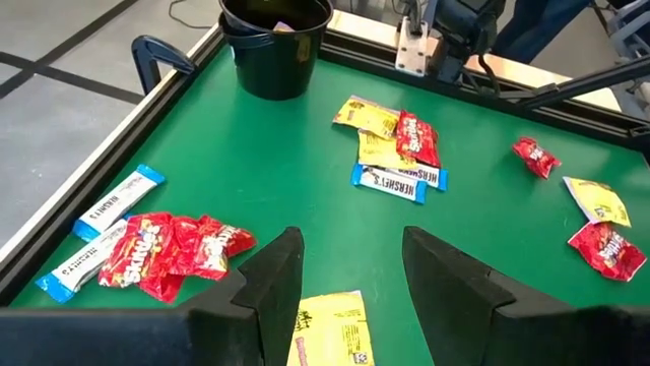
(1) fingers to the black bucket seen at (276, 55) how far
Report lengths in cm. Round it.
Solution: 35 cm
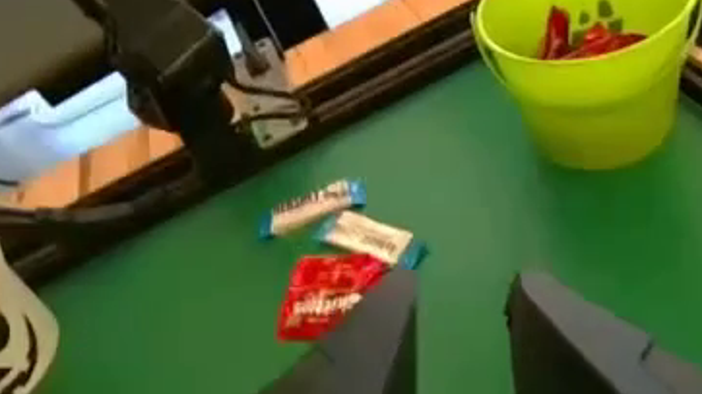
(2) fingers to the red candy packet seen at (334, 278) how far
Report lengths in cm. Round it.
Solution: 37 cm
